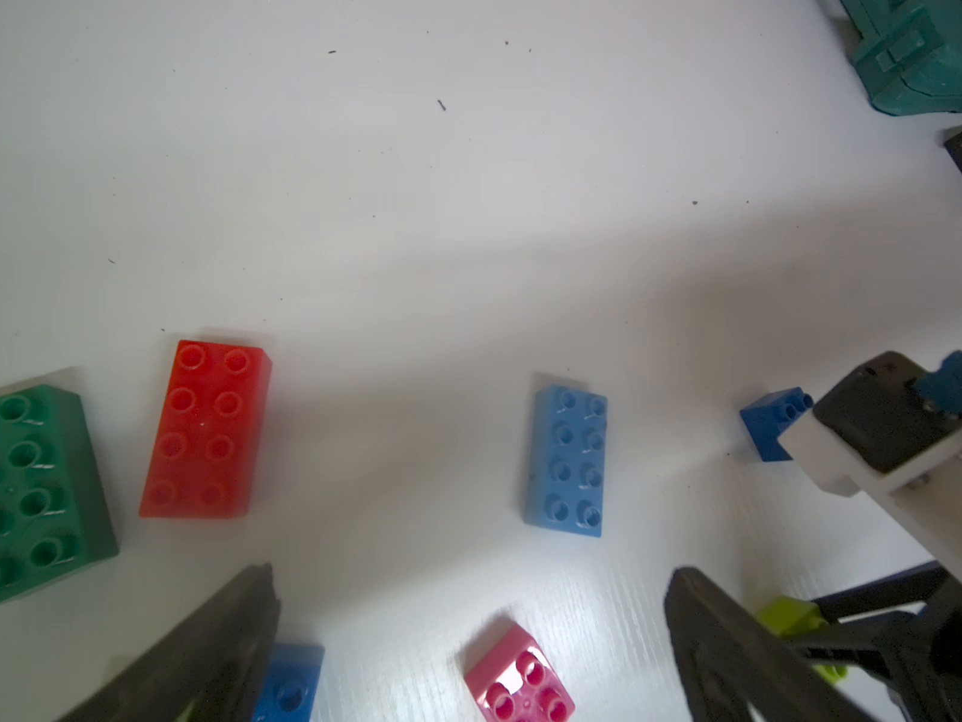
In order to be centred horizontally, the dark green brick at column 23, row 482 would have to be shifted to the right.
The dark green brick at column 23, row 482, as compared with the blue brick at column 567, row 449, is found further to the left in the image.
